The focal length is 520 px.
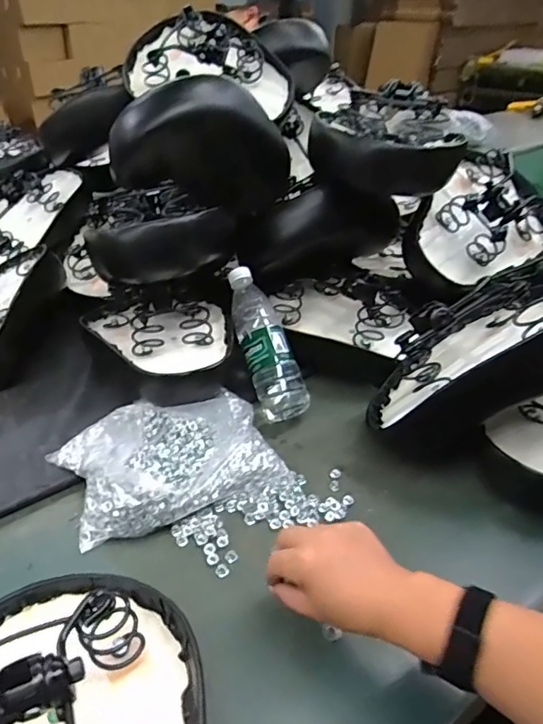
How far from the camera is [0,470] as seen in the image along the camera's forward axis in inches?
23.51

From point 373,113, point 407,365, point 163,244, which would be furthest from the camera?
point 373,113

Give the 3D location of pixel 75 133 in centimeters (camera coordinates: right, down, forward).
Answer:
(-37.3, -43.4, 97.8)

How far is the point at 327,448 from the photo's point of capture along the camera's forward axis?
684mm

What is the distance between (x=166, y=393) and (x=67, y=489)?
16.5 centimetres

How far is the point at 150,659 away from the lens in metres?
0.40

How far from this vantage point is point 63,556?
529mm

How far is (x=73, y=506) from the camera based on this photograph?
22.79 inches

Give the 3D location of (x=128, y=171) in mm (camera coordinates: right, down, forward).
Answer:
(-196, -260, 707)

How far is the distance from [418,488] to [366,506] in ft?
0.24

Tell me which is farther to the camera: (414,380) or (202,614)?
(414,380)

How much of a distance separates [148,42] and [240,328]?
0.52m

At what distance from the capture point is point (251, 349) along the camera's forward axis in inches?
27.80

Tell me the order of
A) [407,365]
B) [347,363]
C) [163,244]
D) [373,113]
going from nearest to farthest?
[163,244] → [407,365] → [347,363] → [373,113]

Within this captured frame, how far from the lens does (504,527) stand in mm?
594

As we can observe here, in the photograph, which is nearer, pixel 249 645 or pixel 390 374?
pixel 249 645

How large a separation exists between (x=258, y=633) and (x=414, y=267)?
0.57 metres

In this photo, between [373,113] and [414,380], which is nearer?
[414,380]

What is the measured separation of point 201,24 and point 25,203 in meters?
0.44

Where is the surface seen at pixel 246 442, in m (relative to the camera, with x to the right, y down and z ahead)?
(-0.031, 0.098, 0.630)

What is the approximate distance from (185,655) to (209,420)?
29.5 cm

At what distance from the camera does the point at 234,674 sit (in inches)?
17.94

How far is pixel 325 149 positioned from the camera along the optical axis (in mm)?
729
